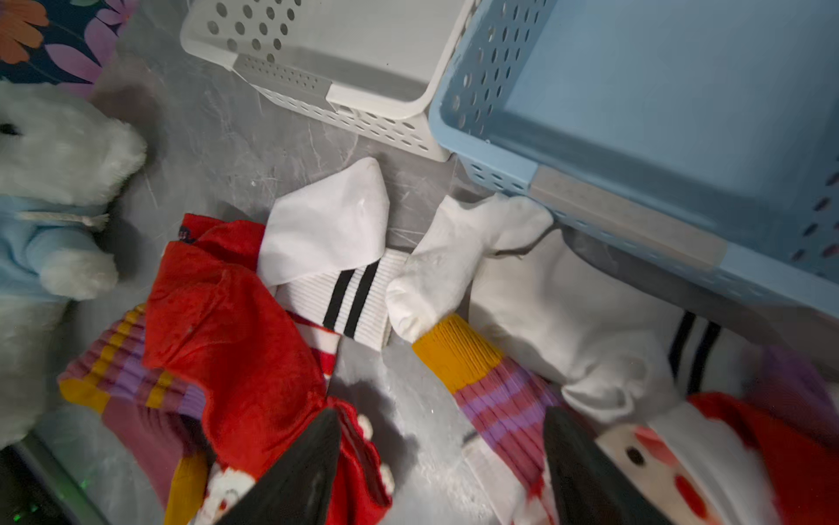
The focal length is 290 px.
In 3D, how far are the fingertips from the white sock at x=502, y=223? Looks like 13.2 cm.
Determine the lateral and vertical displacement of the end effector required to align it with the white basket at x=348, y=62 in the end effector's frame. The gripper should go 8.2 cm left and 11.6 cm up.
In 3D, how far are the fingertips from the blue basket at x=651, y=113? Looks like 23.8 cm.
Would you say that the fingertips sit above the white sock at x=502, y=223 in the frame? No.
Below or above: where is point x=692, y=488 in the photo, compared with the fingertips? In the photo, point x=692, y=488 is below the fingertips.
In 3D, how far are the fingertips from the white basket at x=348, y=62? Looks like 29.3 cm.
